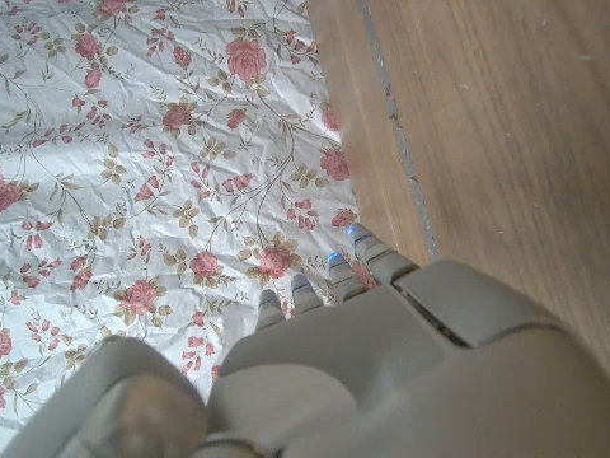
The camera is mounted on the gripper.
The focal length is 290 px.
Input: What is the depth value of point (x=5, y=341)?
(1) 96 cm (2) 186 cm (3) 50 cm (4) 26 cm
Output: 3
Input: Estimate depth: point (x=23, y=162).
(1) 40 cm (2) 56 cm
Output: 2
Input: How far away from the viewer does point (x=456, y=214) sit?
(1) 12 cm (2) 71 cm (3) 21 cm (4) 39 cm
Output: 3
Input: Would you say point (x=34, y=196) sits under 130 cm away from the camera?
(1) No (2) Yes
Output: 2
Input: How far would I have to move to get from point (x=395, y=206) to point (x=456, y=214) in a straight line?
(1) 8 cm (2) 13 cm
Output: 2
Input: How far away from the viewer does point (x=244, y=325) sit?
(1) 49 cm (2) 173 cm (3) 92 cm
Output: 1
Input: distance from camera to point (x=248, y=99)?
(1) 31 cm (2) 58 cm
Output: 2
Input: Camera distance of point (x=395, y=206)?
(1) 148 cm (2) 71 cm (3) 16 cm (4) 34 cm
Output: 4
